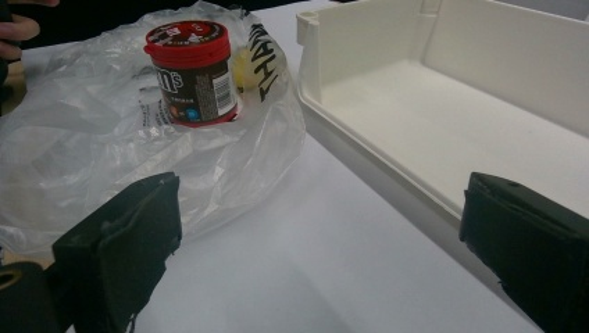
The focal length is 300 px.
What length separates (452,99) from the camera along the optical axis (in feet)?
1.017

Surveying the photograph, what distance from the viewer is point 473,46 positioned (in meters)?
0.319

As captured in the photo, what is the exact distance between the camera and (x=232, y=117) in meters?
0.283

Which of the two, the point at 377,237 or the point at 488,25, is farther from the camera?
the point at 488,25

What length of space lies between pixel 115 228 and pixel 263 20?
48.9 cm

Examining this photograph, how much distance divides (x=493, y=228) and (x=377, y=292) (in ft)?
0.332

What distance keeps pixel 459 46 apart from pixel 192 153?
30.7cm

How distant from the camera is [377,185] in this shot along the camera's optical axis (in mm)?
218

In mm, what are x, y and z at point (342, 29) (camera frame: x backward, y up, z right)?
(-292, 132, 47)

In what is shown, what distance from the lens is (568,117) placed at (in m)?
0.270

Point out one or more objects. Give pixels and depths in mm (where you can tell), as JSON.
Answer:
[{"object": "small dark candy jar", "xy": [192, 71], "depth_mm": 231}, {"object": "clear plastic bag", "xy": [84, 139]}, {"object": "empty white plastic bin", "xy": [443, 110], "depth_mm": 296}]

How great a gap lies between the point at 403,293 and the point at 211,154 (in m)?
0.139

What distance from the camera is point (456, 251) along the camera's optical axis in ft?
0.597

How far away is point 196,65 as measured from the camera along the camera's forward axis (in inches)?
9.02

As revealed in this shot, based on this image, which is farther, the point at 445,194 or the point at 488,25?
the point at 488,25

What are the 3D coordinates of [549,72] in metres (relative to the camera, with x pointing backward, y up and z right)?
(-0.273, 0.085, 0.233)

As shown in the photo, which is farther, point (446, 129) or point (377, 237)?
point (446, 129)

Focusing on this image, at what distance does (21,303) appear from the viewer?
47mm
